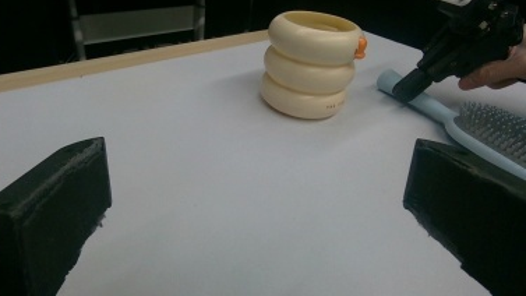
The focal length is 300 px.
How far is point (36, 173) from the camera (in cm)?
6.4
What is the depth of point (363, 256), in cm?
20.2
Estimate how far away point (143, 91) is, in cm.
35.8
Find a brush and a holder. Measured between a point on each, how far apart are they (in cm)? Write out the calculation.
Brush: at (486, 124), depth ≈ 32.3 cm
Holder: at (311, 66), depth ≈ 30.3 cm
Difference across the image ≈ 20.3 cm
Depth difference = 32.3 - 30.3 = 2.0 cm
Total distance = sqrt(difference across the image^2 + depth difference^2) = sqrt(20.3^2 + 2.0^2) = 20.4 cm
